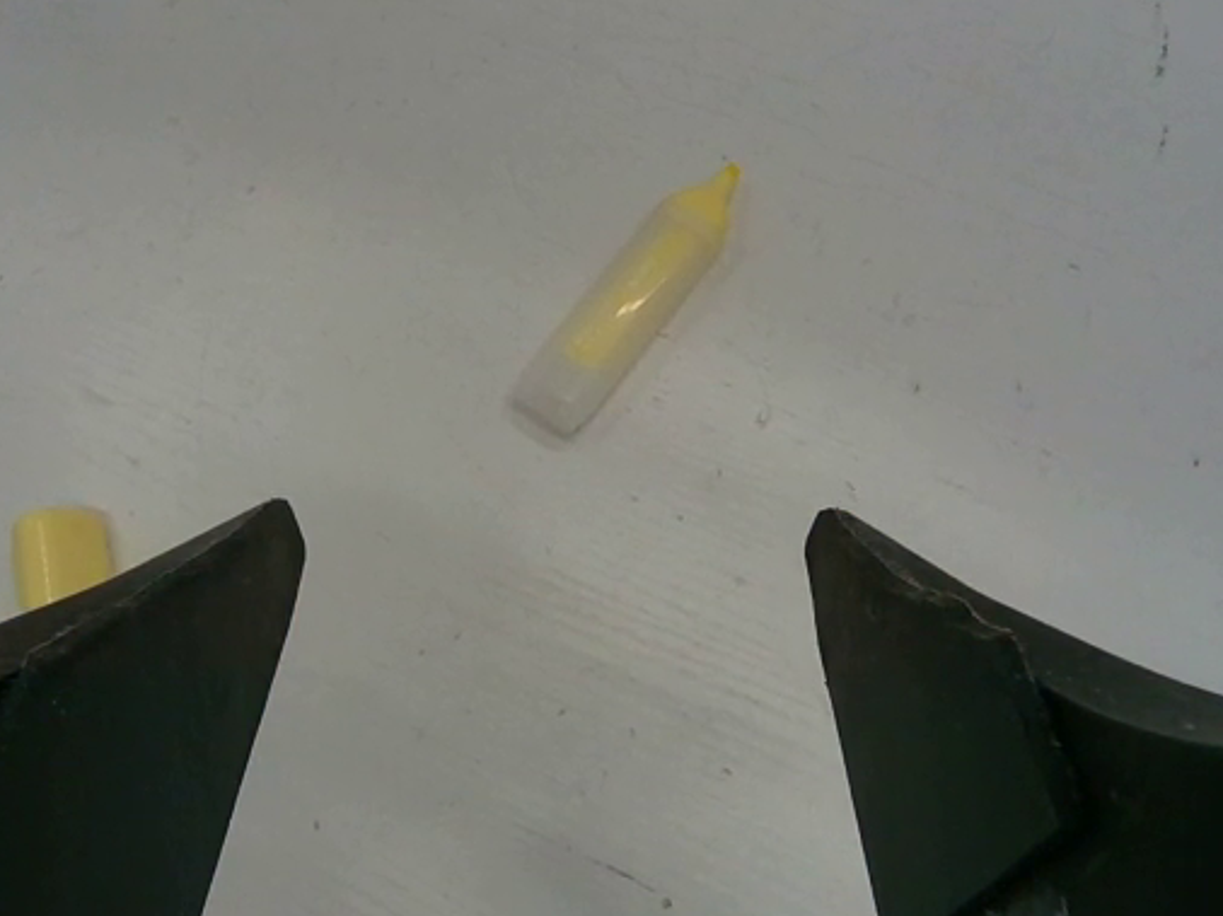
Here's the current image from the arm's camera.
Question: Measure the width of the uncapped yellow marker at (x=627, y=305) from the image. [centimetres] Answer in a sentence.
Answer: Width-wise, the uncapped yellow marker at (x=627, y=305) comes in at 2.5 cm.

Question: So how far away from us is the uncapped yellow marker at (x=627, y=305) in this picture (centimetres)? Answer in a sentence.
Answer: The z-distance from the camera to the uncapped yellow marker at (x=627, y=305) is 27.7 cm.

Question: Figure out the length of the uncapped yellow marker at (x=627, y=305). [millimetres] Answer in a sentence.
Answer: The maximum extent of the uncapped yellow marker at (x=627, y=305) is roughly 103 mm.

